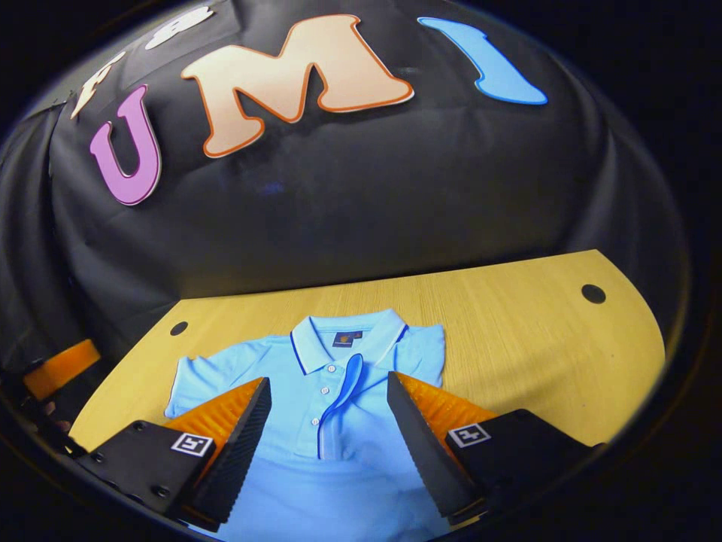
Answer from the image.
| estimated 3D distance, pixel column 184, row 425 to pixel column 474, row 237 | 453 mm |
| estimated 3D distance, pixel column 442, row 386 to pixel column 458, row 339 | 78 mm |
| lens-to-pixel column 458, row 339 distance | 284 mm |
| pixel column 442, row 386 depth estimate | 230 mm |
| straight-line distance pixel column 416, row 424 to pixel column 338, row 357 | 227 mm |
| sensor-to-pixel column 184, row 425 distance | 61 mm |
